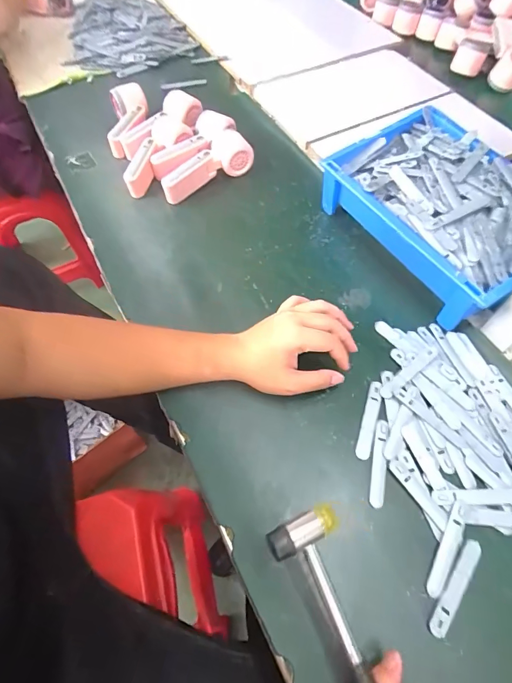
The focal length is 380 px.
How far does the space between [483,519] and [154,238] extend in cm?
55.8

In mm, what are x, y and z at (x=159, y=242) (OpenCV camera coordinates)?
(-149, -153, 592)

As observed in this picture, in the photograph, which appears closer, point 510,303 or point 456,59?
point 510,303

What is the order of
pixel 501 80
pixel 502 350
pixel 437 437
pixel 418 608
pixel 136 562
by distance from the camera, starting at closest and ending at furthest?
pixel 418 608 → pixel 437 437 → pixel 502 350 → pixel 136 562 → pixel 501 80

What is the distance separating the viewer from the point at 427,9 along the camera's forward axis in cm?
90.6

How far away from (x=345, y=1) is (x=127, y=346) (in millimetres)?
1156

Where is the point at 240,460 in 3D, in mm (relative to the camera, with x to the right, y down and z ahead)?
(-18, 131, 425)

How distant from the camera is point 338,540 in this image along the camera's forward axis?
0.395 m

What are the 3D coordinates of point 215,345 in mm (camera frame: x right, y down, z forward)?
(-47, 5, 440)

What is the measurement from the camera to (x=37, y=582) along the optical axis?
0.359 metres

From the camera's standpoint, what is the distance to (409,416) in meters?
0.449

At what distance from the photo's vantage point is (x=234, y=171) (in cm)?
67.3

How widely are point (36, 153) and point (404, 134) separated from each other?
0.936 m

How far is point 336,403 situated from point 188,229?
36.4cm

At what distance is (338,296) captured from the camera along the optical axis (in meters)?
0.545

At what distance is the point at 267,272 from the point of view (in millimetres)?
565

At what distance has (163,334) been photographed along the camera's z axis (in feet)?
1.441

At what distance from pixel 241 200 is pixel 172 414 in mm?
391

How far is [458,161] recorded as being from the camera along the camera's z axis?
0.545 meters

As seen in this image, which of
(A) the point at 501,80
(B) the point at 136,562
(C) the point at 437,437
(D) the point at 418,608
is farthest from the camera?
(A) the point at 501,80

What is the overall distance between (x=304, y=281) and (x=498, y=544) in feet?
1.250

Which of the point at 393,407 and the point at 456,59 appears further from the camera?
the point at 456,59

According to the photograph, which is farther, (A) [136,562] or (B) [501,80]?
(B) [501,80]
